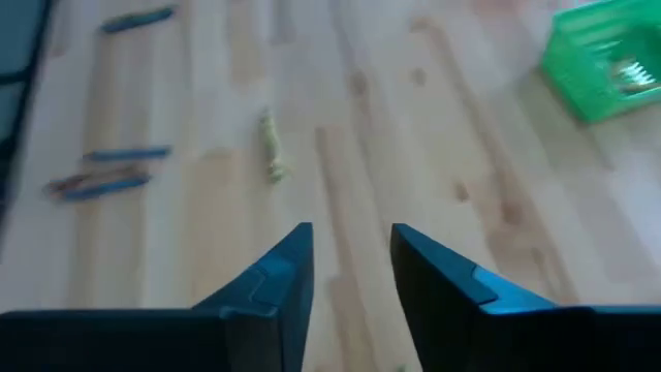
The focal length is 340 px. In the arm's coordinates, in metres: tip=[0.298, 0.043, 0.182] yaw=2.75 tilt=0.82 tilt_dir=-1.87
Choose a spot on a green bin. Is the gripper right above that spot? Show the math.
Green bin: at (591, 70)
Spot straight below the gripper: (363, 307)
Gap right in the picture ≈ 0.219 m
Gap up in the picture ≈ 0.199 m
Picture right, in the arm's axes = (cos(yaw), sin(yaw)) = (cos(2.75), sin(2.75)) = (-0.924, 0.382)
Picture up, in the arm's axes = (-sin(yaw), cos(yaw)) = (-0.382, -0.924)
Move = gap right · picture right + gap up · picture up = 0.219 · (-0.924, 0.382) + 0.199 · (-0.382, -0.924) = (-0.278, -0.100) m
New position = tip + move = (0.298, 0.043) + (-0.278, -0.100) = (0.020, -0.057) m
Length of the move = √((-0.278)² + (-0.100)²) = 0.295 m
Lined up (within 0.02 m)? 0.295 ≥ 0.02, so no
